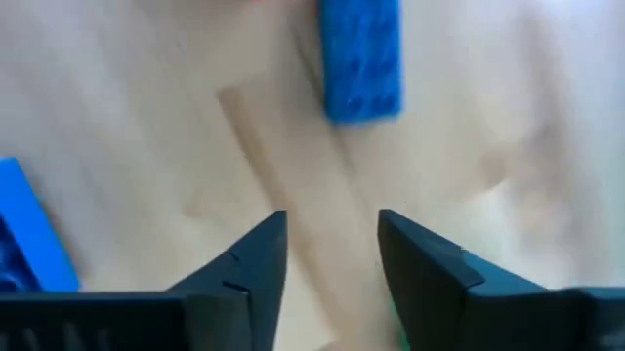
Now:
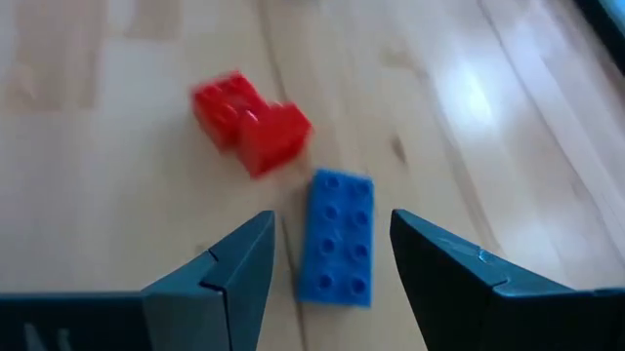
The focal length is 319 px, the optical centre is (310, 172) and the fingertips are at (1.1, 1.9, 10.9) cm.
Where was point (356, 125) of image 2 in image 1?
out of view
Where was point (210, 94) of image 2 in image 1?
out of view
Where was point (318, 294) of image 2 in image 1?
[350, 112]
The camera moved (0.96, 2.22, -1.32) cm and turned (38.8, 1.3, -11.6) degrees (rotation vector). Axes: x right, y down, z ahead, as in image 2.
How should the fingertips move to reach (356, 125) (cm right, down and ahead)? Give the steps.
In image 1: out of view, so can't triangulate
Depth ≈ 20.4 cm
Right of the camera = (x - centre x) × depth / focal length = (356 - 310) × 20.4 / 319 = 2.9 cm
Down from the camera = (y - centre y) × depth / focal length = (125 - 172) × 20.4 / 319 = -3.0 cm
Offset = (right, down, depth) - fingertips = (2.9, -3.0, 20.4) - (1.1, 1.9, 10.9) = (1.8, -4.9, 9.5) cm
If I closed now, would that point be between the fingertips? no
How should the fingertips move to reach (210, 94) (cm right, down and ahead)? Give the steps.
In image 1: out of view, so can't triangulate
Depth ≈ 16.2 cm
Right of the camera = (x - centre x) × depth / focal length = (210 - 310) × 16.2 / 319 = -5.1 cm
Down from the camera = (y - centre y) × depth / focal length = (94 - 172) × 16.2 / 319 = -4.0 cm
Offset = (right, down, depth) - fingertips = (-5.1, -4.0, 16.2) - (1.1, 1.9, 10.9) = (-6.2, -5.9, 5.3) cm
If I closed now, would that point be between the fingertips? no
